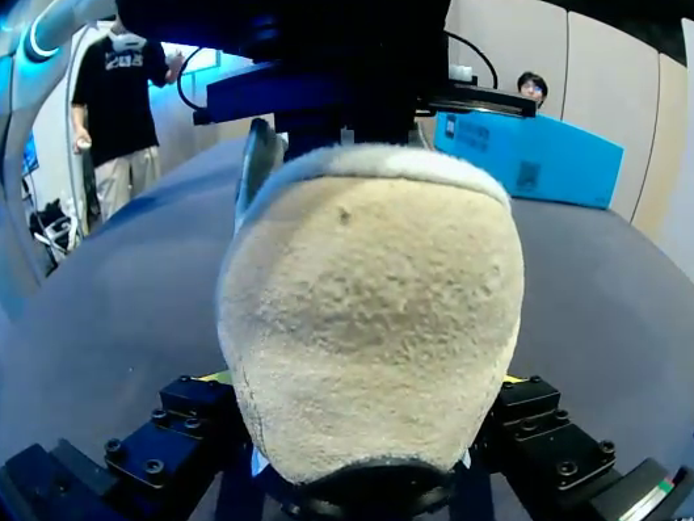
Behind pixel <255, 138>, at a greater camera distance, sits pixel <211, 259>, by 13.1 cm.
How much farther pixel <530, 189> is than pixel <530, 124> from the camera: 5.9 cm.
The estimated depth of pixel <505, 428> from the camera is 5.6 cm.
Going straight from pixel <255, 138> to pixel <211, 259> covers 16.3 cm.
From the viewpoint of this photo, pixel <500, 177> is 37.3 cm away.
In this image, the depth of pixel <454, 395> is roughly 5.4 cm.
